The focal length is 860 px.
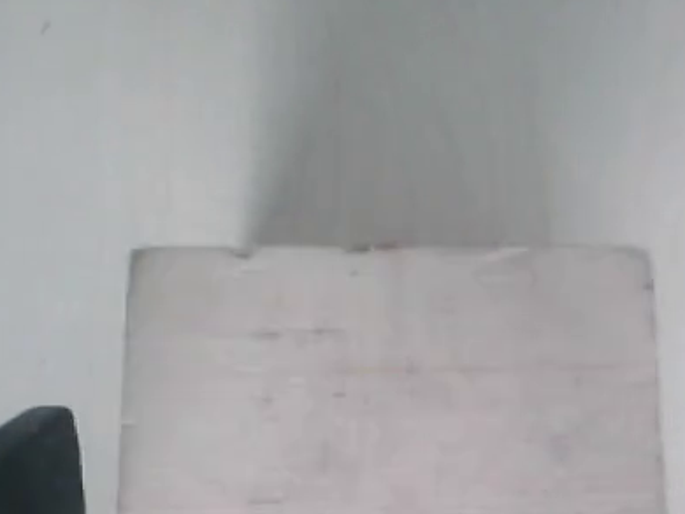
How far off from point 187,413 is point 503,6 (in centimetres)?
14.0

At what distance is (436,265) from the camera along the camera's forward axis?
0.123 m

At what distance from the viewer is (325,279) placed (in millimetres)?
123

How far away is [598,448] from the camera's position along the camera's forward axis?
0.389ft

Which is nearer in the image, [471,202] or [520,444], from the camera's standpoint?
[520,444]

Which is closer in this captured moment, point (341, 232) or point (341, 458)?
point (341, 458)

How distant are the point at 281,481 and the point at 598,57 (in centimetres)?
14.2

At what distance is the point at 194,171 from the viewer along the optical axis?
0.706ft

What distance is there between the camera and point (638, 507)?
118 mm

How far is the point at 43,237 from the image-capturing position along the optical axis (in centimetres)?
21.6

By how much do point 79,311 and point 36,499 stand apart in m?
0.108

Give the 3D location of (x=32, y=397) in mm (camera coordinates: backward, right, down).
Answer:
(-210, -72, 33)

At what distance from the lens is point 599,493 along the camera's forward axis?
0.118 m

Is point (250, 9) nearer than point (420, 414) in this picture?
No

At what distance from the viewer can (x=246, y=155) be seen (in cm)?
21.5

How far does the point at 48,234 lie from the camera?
0.708ft

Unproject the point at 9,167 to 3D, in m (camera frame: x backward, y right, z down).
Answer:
(-0.219, -0.081, -0.022)

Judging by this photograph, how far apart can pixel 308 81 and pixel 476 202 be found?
5.2 centimetres

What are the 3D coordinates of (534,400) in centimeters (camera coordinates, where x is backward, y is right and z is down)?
(-12.0, 2.7, 2.0)

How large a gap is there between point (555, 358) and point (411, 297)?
22 millimetres

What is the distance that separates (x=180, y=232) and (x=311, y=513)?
0.108 m
